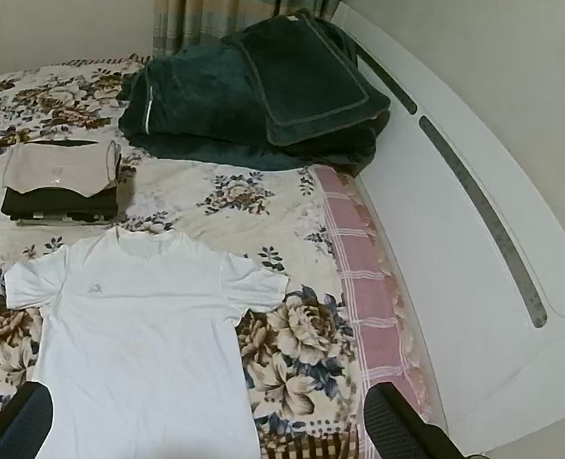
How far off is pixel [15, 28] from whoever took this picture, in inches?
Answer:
53.0 inches
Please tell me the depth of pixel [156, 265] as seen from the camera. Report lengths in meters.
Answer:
0.818 meters
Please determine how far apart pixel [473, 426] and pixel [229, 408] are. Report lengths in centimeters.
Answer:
54.4 centimeters
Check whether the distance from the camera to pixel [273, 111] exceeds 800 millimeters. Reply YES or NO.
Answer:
YES
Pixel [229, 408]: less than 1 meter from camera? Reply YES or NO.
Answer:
YES
